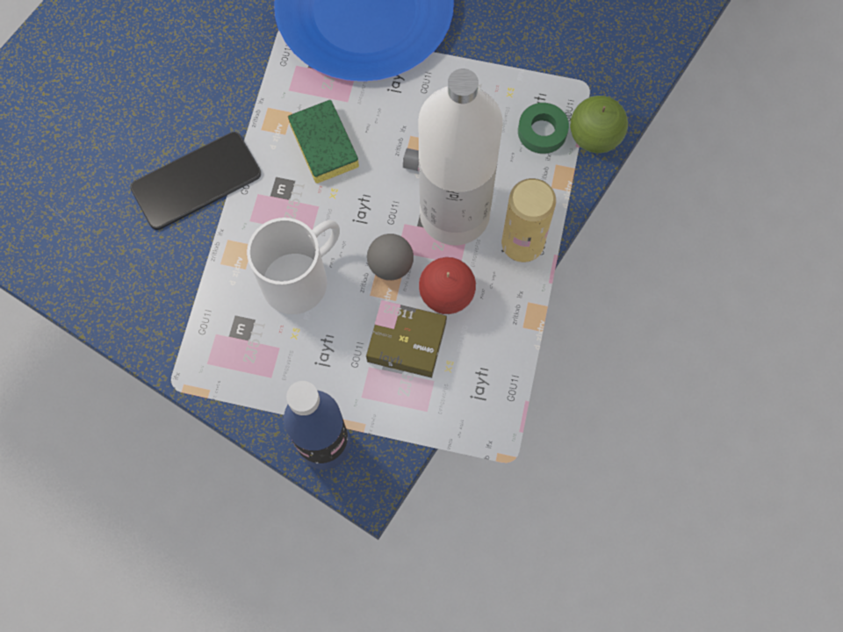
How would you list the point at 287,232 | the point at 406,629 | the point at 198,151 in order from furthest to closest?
the point at 406,629, the point at 198,151, the point at 287,232

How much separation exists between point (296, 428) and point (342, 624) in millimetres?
922

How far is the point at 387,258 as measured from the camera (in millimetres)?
1238

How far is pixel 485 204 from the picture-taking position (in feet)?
4.005

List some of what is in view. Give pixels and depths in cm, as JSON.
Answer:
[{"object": "ball", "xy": [390, 256], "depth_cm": 123.8}, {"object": "box", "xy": [407, 339], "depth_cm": 123.3}]

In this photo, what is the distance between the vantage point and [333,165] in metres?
1.308

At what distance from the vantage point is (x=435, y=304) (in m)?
1.229

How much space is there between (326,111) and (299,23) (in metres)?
0.147

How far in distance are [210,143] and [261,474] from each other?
809 mm

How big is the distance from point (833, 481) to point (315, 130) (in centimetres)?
122.3

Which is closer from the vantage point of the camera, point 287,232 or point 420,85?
point 287,232

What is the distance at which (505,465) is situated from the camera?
1.964 m

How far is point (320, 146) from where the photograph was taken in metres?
1.317

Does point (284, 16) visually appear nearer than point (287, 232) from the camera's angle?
No

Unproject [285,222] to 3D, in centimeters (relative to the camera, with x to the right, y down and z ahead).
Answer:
(-15.5, -10.7, 120.3)

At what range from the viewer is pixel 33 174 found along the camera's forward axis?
1335mm

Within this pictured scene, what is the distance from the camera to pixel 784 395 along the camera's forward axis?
2.004 metres

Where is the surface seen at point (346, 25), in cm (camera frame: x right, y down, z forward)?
(-10.0, -38.6, 139.6)
